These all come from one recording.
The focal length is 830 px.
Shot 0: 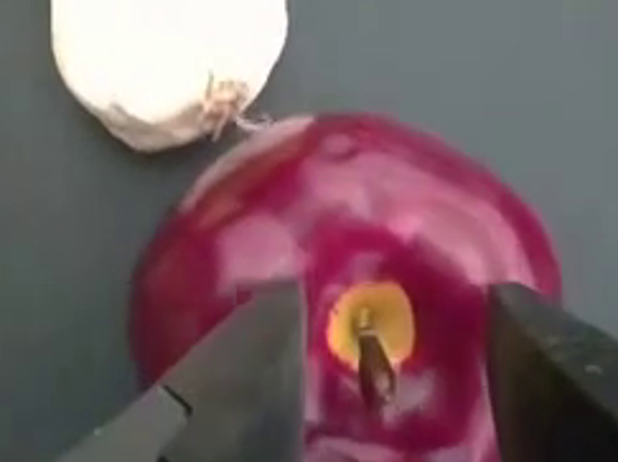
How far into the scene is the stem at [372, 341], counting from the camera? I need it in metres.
~0.117 m

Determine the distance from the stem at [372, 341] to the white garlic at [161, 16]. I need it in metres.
~0.077 m

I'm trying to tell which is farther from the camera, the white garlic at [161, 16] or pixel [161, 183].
pixel [161, 183]

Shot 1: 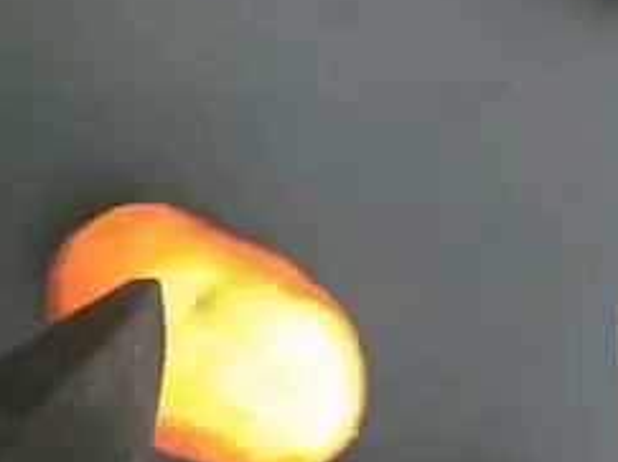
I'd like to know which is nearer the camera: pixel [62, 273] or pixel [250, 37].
pixel [62, 273]

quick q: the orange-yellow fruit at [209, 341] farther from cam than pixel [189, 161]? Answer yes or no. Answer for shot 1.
no

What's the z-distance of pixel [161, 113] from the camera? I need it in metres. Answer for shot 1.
~0.245 m

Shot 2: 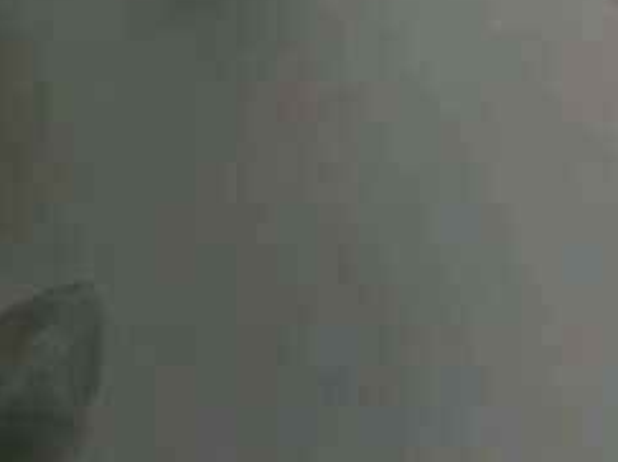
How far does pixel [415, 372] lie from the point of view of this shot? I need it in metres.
~0.231 m

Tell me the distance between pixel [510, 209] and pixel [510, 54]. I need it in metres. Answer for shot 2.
~0.066 m

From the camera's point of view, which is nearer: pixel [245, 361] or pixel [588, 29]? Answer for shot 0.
pixel [245, 361]

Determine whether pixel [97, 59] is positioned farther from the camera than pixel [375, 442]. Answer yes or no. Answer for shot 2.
yes

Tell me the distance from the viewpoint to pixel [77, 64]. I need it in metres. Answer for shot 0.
~0.162 m

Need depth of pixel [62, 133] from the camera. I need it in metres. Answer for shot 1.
~0.238 m

